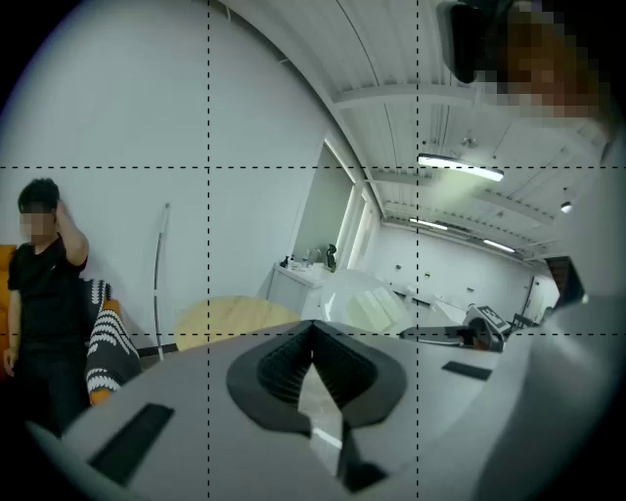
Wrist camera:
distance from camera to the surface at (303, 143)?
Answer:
1.32 m
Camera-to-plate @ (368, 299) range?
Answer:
0.20 m
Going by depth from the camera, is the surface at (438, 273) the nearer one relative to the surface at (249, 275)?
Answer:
no
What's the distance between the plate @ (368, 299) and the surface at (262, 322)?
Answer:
0.59 m
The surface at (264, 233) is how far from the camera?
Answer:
1.27 m
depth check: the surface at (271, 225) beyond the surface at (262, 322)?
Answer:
yes
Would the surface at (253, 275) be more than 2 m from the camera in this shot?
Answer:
no
